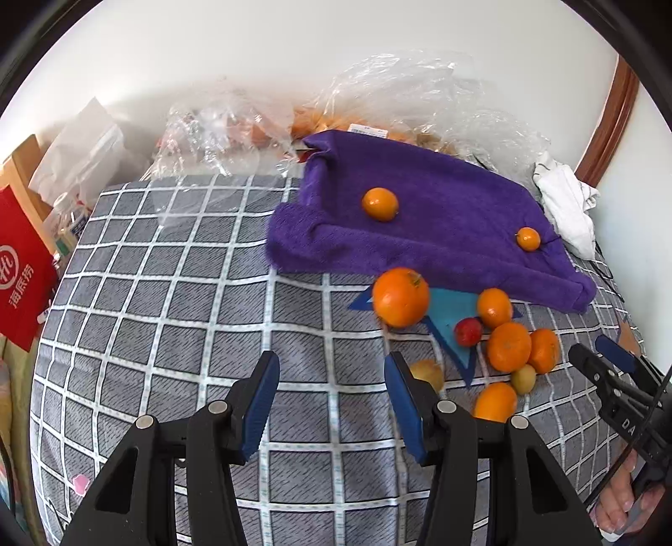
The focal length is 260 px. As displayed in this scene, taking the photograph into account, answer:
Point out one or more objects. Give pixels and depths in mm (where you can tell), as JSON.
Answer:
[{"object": "small red fruit", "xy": [468, 331], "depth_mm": 175}, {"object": "purple towel", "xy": [441, 227], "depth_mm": 257}, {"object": "red paper bag", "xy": [21, 272]}, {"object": "checked bedspread", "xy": [168, 320], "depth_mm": 165}]

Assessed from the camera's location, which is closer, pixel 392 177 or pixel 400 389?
pixel 400 389

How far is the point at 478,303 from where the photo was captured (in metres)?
0.198

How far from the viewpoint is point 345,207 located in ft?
0.820

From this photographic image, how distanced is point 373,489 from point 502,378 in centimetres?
13.6

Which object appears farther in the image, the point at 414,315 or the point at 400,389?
the point at 414,315

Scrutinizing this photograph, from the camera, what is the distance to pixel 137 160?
338 mm

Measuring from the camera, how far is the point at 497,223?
283 millimetres

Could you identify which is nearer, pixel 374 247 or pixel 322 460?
pixel 322 460

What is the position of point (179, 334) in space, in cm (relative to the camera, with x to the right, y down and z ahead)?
(-11.0, 3.1, 16.1)

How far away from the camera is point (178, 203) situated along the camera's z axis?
0.227 metres

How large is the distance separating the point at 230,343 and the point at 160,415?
0.072m

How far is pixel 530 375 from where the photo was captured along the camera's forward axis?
0.155 metres

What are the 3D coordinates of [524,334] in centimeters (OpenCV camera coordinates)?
(15.2, 3.4, 16.0)

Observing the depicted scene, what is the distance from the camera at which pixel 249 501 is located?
0.107 m

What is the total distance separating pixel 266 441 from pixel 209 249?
0.164 meters

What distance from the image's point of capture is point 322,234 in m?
0.181

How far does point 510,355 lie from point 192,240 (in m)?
0.286
